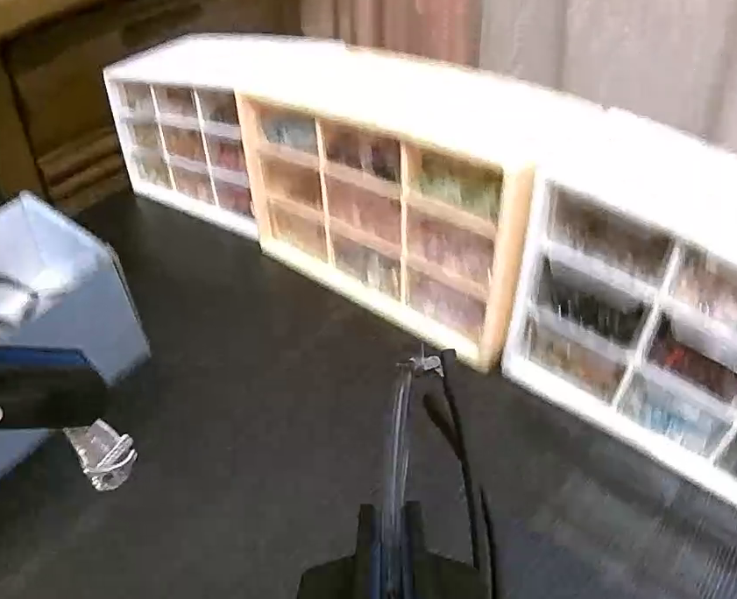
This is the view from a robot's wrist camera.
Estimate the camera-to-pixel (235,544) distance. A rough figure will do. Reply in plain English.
Somewhere near 20 centimetres.
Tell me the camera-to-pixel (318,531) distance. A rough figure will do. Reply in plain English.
20 centimetres, roughly.
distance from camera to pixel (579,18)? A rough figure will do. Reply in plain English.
64 centimetres.
